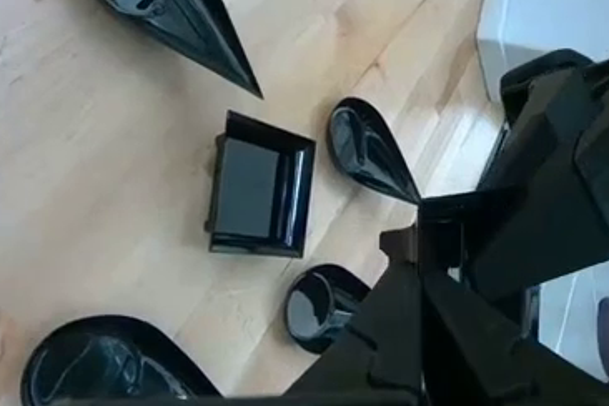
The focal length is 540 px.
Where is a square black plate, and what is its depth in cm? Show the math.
Location: (265, 157)
Endpoints: (253, 253), (268, 126)
Apparent span = √((268 − 253)² + (253 − 126)²) = 128 px
Real span ≈ 6.1 cm
Depth = focal length × real span / apparent span = 540 × 6.1 / 128 = 25.7 cm
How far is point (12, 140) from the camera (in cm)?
17.7
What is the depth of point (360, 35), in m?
0.342
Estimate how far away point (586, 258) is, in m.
0.133
